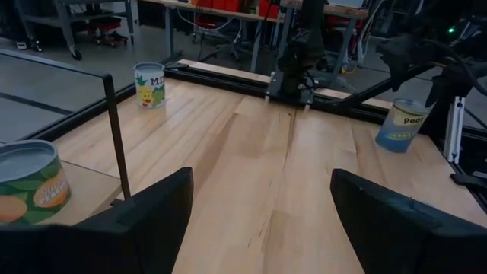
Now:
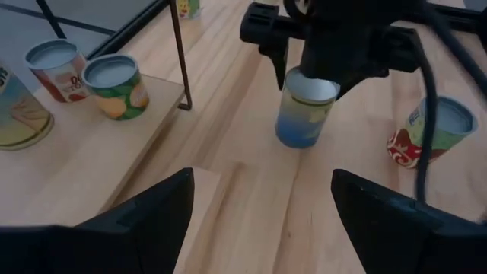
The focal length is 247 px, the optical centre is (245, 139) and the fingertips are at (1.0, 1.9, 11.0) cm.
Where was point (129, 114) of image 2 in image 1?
[31, 218]
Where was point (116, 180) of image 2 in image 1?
out of view
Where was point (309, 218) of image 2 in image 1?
out of view
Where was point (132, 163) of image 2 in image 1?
out of view
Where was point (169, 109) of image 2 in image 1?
[99, 204]
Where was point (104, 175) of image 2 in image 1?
out of view
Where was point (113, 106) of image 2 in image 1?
[6, 207]
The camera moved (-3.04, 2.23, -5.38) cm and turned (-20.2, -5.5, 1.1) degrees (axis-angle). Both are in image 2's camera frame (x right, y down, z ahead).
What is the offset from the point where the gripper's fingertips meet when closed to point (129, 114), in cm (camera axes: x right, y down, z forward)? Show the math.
Match in image 1: (31, 218)
Lens distortion: small
Corrected for the turn = (31, 218) rotated by (20.2, 5.5, -1.1) degrees = (79, 129)
Shift in x = 79 - 129 = -50 px
Pixels from centre = 79 - 245 = -166 px
Depth = (focal length * move right - pixels from centre * move ahead) / shift = (247 * (-3.04) - (-166) * (-5.38)) / (-50) = (-750.88 - 893.08) / (-50) = -1643.96 / (-50) = 32.9 cm
Right of the camera = (x - centre x) * depth / focal length = (129 - 245) * 32.9 / 247 = -15.5 cm
Down from the camera = (y - centre y) * depth / focal length = (114 - 139) * 32.9 / 247 = -3.3 cm
From the fingertips = (right, down, depth) - fingertips = (-15.5, -3.3, 32.9) - (1.0, 1.9, 11.0) = (-16.5, -5.2, 21.9) cm
Between the fingers? no
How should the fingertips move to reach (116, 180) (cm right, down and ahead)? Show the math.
Match in image 1: out of view, so can't triangulate
Depth by eye: about 27.5 cm
Right of the camera = (x - centre x) * depth / focal length = (116 - 245) * 27.5 / 247 = -14.4 cm
Down from the camera = (y - centre y) * depth / focal length = (180 - 139) * 27.5 / 247 = 4.6 cm
From the fingertips = (right, down, depth) - fingertips = (-14.4, 4.6, 27.5) - (1.0, 1.9, 11.0) = (-15.4, 2.7, 16.5) cm
Between the fingers? no
